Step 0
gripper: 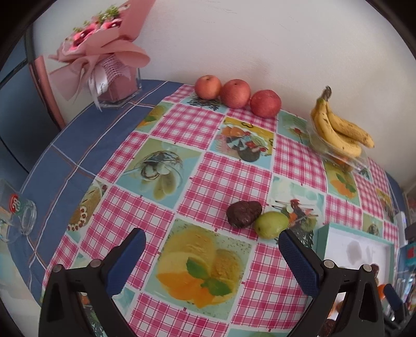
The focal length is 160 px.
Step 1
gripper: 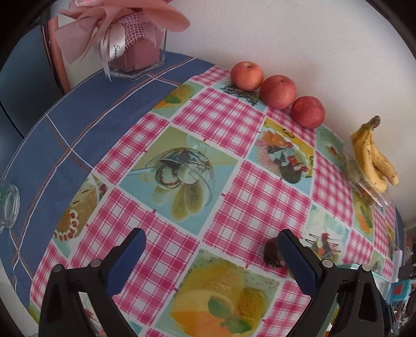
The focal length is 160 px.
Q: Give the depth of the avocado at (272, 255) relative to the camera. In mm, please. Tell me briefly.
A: The avocado at (272, 255) is at a depth of 140 millimeters.
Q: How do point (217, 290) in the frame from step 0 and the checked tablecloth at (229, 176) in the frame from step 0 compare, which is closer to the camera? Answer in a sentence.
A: The nearer to the camera, of point (217, 290) in the frame from step 0 and the checked tablecloth at (229, 176) in the frame from step 0, is point (217, 290) in the frame from step 0.
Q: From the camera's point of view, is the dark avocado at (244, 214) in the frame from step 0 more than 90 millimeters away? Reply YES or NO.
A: YES
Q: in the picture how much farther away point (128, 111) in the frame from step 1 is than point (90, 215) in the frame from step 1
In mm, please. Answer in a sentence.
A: With point (90, 215) in the frame from step 1 set to zero depth, point (128, 111) in the frame from step 1 sits at 70 millimeters.
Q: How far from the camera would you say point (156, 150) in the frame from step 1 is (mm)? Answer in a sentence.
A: The camera is separated from point (156, 150) in the frame from step 1 by 194 millimeters.
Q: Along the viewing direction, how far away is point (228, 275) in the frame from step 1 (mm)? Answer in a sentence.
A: The depth of point (228, 275) in the frame from step 1 is 149 millimeters.
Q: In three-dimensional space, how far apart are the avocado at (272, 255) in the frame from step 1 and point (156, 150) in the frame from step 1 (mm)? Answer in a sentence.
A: The segment joining the avocado at (272, 255) in the frame from step 1 and point (156, 150) in the frame from step 1 has a length of 183 millimeters.
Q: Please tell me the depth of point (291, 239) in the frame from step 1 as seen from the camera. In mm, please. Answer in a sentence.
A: Point (291, 239) in the frame from step 1 is at a depth of 87 millimeters.
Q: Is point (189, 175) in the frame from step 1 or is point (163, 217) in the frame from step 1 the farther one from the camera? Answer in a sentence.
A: Between point (189, 175) in the frame from step 1 and point (163, 217) in the frame from step 1, the greater distance from the camera belongs to point (189, 175) in the frame from step 1.
